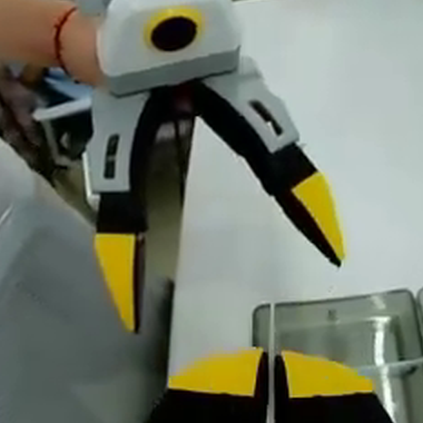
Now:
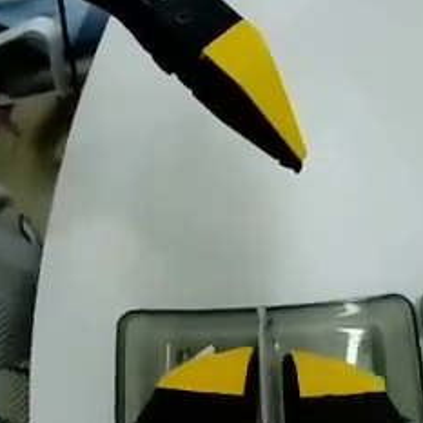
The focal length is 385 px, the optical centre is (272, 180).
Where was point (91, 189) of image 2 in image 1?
[206, 241]
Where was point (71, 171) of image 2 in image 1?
[189, 229]
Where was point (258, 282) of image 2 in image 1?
[325, 295]
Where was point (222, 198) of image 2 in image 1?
[299, 245]
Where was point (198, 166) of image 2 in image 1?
[281, 225]
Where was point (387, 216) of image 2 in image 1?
[403, 253]
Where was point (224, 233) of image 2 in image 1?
[302, 266]
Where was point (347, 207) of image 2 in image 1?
[378, 248]
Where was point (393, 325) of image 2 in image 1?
[403, 310]
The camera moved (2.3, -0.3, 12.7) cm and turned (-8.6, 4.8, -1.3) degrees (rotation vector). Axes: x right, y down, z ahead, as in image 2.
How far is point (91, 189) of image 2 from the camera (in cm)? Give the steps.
Same point in image 1: (206, 241)
Lens distortion: too large to triangulate
Depth ≈ 22.3 cm
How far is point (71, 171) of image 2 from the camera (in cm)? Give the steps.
Same point in image 1: (189, 229)
Lens distortion: too large to triangulate
Depth ≈ 23.2 cm
